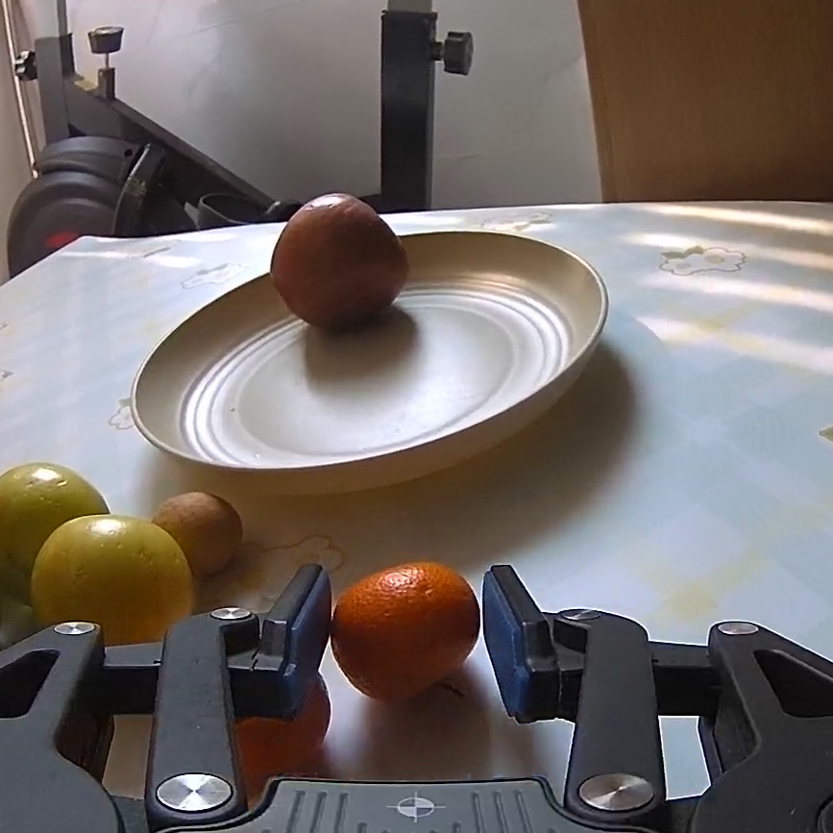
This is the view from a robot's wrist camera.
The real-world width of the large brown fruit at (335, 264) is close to 6 cm.
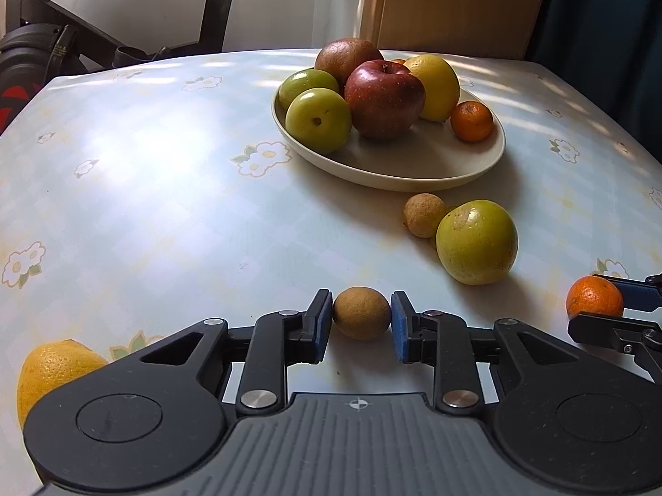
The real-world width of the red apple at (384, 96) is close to 6 cm.
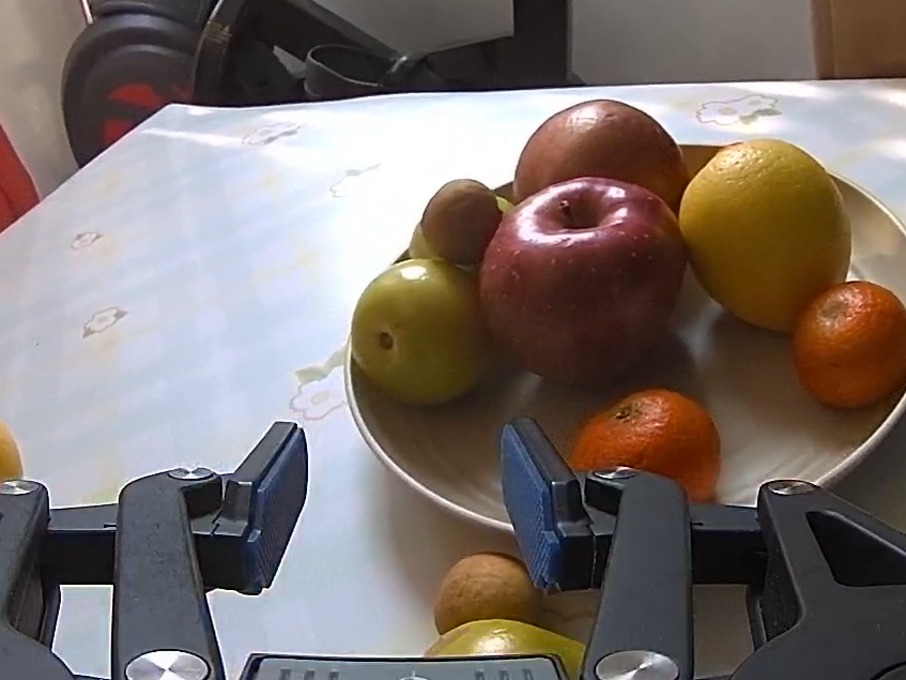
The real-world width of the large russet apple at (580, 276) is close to 6 cm.
